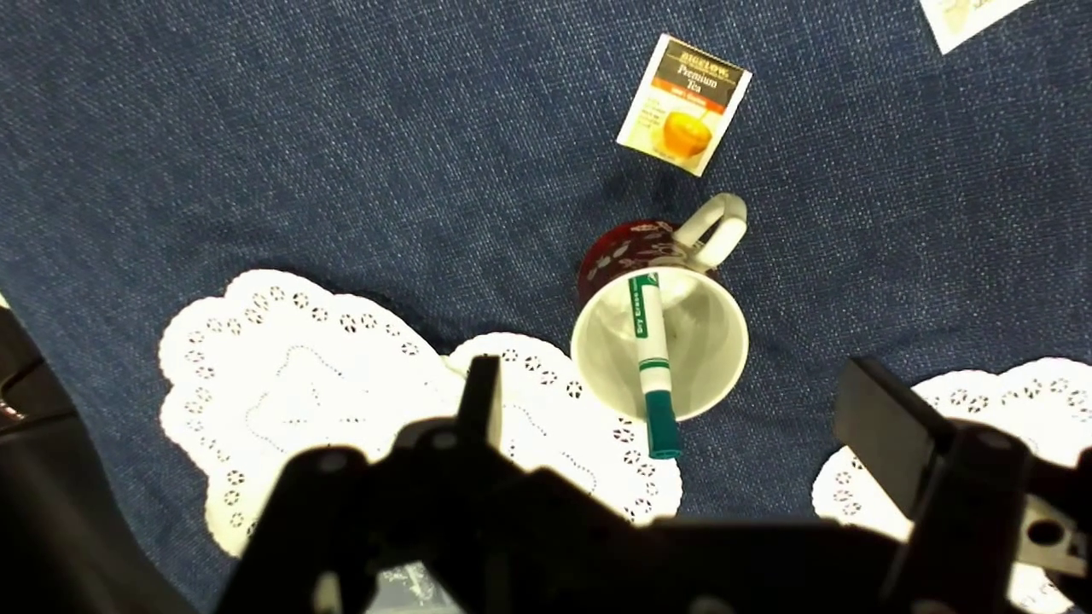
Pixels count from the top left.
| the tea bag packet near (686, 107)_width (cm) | 5.7 |
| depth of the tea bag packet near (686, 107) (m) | 0.364 |
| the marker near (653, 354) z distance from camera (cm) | 35.8 |
